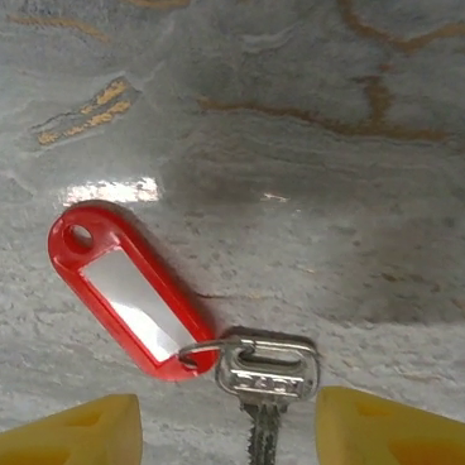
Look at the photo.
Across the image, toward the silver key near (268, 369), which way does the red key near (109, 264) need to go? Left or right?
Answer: right
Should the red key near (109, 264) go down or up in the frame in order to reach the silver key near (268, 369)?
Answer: down
